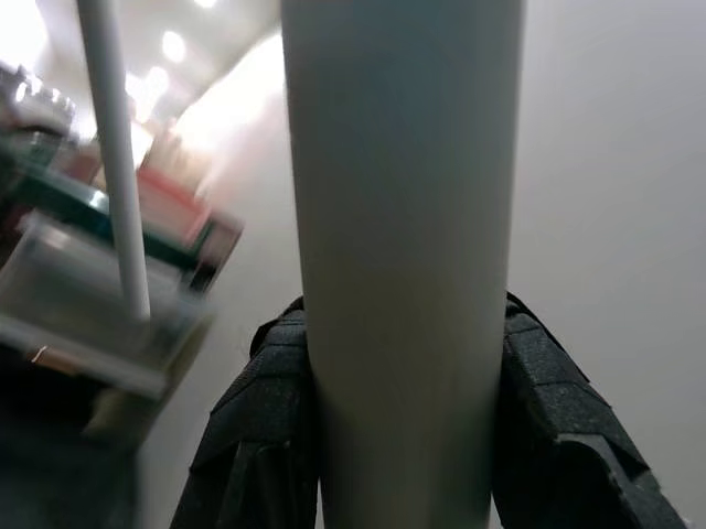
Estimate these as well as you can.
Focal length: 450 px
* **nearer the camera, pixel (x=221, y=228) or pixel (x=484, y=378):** Pixel (x=484, y=378)
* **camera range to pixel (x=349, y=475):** 7.0 cm
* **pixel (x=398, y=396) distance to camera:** 6.2 cm
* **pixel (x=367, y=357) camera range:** 6.1 cm
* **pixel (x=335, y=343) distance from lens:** 6.3 cm
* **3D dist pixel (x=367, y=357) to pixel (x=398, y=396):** 0.7 cm
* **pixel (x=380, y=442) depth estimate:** 6.5 cm
